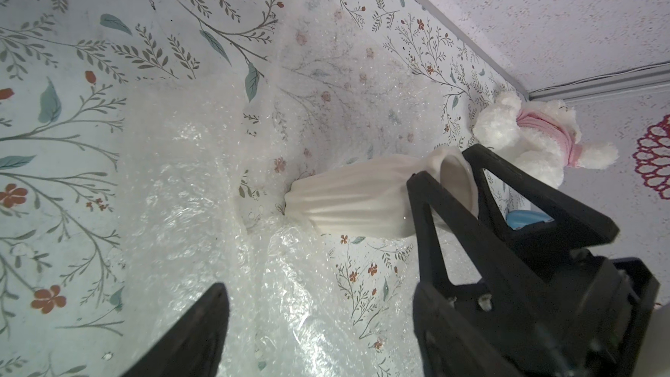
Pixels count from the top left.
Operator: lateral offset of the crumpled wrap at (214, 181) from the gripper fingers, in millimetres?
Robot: 80mm left
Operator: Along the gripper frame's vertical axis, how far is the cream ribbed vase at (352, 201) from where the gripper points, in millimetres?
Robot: 35mm down
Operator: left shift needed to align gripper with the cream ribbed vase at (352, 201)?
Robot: no
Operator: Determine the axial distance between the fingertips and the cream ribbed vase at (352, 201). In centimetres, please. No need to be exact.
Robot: 10cm
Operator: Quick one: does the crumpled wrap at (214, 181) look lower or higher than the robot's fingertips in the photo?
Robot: higher
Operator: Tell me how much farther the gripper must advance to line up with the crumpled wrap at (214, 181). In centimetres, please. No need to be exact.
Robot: 9cm
